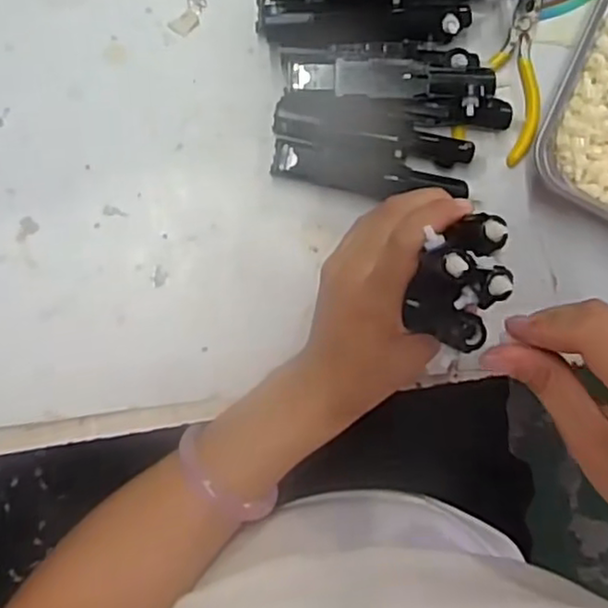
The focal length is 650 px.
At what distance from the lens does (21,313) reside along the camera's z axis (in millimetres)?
391

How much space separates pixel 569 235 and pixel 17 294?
32.5 centimetres

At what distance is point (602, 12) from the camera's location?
0.341 metres

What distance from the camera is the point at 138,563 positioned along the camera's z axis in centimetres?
38.6

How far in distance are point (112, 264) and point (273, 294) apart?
0.095 metres

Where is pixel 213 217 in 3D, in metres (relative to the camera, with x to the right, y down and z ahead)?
(-0.052, -0.055, 0.393)

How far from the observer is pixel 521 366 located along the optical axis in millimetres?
270

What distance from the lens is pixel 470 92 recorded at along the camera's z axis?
0.352 meters

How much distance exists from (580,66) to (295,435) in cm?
25.9

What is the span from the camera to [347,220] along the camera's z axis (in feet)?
1.285

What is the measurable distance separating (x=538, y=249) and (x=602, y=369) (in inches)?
6.71

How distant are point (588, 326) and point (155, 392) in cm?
25.4

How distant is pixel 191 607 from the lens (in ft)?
0.985

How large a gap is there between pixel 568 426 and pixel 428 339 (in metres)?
0.074

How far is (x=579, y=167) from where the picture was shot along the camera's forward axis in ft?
1.182

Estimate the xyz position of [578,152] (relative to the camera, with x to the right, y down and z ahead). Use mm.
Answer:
(161, -89, 358)

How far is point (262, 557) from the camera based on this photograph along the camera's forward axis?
348 mm

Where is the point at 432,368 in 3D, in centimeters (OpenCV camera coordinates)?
(6.2, 2.8, 31.7)
